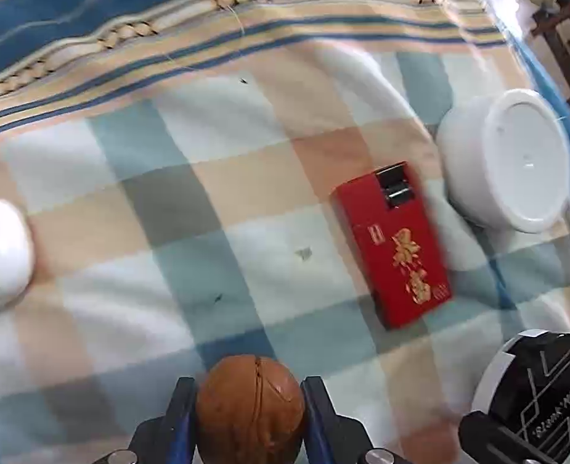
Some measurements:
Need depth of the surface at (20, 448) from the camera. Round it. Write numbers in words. Twelve centimetres
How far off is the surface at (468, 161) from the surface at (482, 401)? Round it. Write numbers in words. Eleven centimetres
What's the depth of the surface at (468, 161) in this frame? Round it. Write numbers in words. Sixteen centimetres
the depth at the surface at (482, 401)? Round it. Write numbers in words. Fourteen centimetres
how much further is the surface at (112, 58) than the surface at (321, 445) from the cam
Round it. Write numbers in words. Six centimetres
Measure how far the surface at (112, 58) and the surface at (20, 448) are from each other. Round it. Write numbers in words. Eighteen centimetres
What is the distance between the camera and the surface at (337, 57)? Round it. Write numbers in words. Sixteen centimetres
